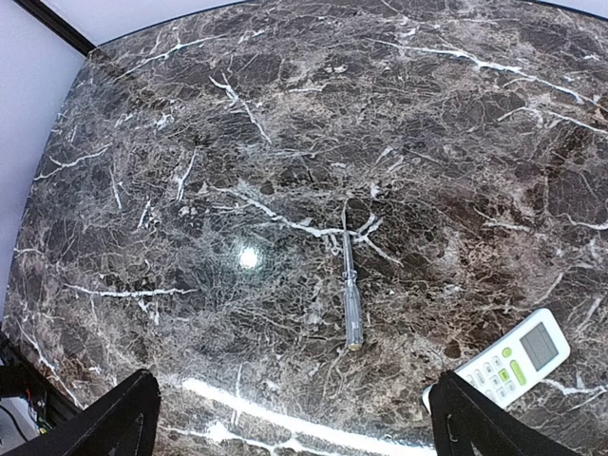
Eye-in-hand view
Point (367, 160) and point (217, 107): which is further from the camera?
point (217, 107)
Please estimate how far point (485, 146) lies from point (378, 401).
26.9 cm
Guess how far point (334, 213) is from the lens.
32.0 cm
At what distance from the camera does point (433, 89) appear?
31.7 cm
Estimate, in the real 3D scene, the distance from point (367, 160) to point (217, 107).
21.7 cm
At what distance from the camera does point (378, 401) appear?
26.3 cm
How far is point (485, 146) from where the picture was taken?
28.5 cm
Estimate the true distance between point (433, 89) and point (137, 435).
38.1 cm
